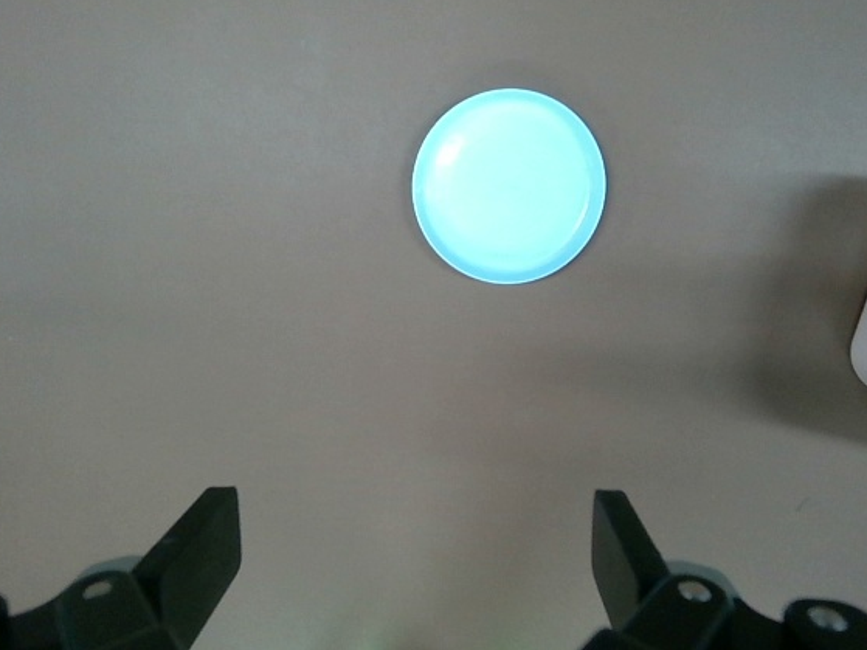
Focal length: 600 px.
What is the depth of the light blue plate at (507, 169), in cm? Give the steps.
True size ≈ 18.6 cm
Edge pixels: (509, 89), (509, 283)
Apparent size = 283 - 89 = 194 px
Depth = focal length × true size / apparent size = 600 × 18.6 / 194 = 57.5 cm
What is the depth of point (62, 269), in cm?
64.5
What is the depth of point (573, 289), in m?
0.608
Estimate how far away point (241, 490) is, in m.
0.674
